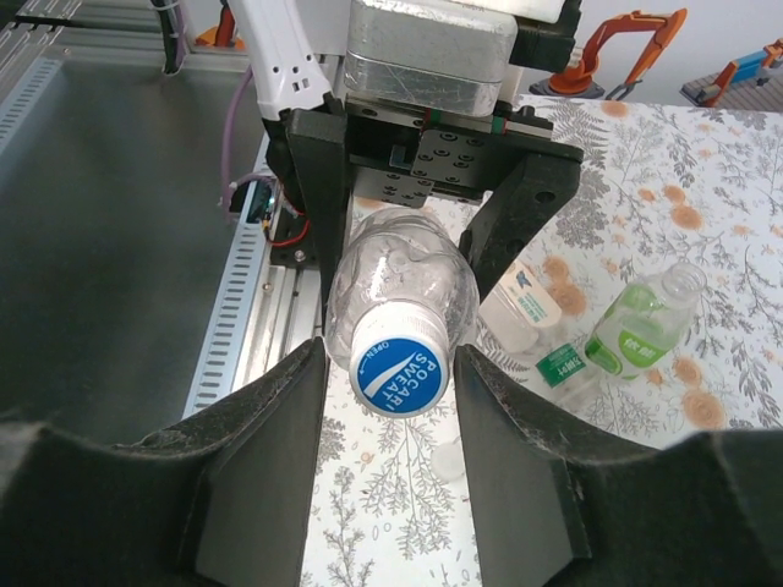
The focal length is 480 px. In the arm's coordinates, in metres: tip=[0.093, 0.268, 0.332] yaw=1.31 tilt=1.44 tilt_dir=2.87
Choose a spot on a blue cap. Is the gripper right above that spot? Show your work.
Blue cap: pixel (400, 373)
Where the gripper would land: (388, 353)
Offset right in the picture: about 0.003 m
Offset up in the picture: about -0.011 m
Picture right, in the arm's axes = (cos(yaw), sin(yaw)) = (cos(1.31), sin(1.31)) = (0.258, 0.966)
Picture up, in the arm's axes = (-sin(yaw), cos(yaw)) = (-0.966, 0.258)
Move = offset right * picture right + offset up * picture up = 0.003 * (0.258, 0.966) + (-0.011) * (-0.966, 0.258) = (0.011, 0.000) m
Target = tip + move = (0.093, 0.268) + (0.011, 0.000) = (0.104, 0.268) m
Distance to move = sqrt(0.011^2 + 0.000^2) = 0.011 m
Lined up (within 0.02 m)? 0.011 < 0.02, so yes
